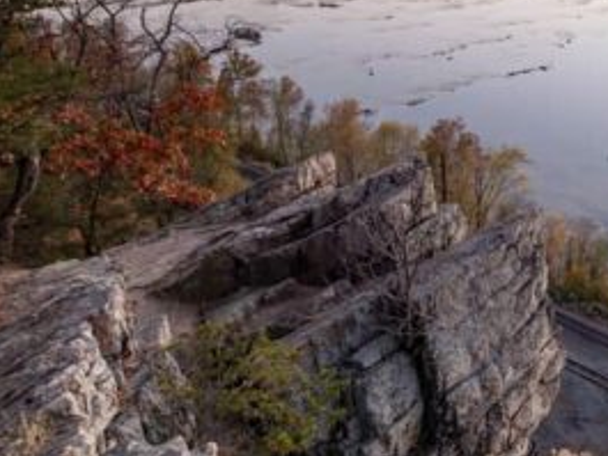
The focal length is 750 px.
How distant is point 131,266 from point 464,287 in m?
6.58

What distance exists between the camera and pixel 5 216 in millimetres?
18204

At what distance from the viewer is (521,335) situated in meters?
15.4

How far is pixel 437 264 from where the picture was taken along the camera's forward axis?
14.6m

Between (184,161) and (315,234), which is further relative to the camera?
(184,161)

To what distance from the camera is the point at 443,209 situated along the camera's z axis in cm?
1662

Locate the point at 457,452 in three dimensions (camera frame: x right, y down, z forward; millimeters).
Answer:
(2855, 4131, 13806)

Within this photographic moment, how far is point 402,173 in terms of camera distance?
53.4ft

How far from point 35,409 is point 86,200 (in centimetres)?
1558

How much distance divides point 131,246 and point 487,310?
26.6ft

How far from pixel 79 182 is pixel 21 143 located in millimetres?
6399

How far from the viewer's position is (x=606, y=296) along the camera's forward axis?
3467 centimetres

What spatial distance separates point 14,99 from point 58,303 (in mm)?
7313

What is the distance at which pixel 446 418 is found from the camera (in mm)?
13612

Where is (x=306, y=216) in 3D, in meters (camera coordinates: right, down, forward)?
(0.11, -0.26, 16.30)

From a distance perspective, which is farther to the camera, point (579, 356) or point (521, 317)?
point (579, 356)

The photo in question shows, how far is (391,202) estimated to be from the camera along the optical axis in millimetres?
15181

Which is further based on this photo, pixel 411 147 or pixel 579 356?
pixel 411 147

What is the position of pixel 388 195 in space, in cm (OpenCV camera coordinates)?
(179, -67, 1555)

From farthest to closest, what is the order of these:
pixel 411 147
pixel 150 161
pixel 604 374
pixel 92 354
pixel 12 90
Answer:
pixel 411 147 > pixel 604 374 > pixel 150 161 > pixel 12 90 > pixel 92 354

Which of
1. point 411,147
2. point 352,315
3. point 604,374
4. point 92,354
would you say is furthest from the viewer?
point 411,147

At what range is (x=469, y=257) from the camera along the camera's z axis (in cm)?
1456

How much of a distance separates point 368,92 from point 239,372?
4762 centimetres
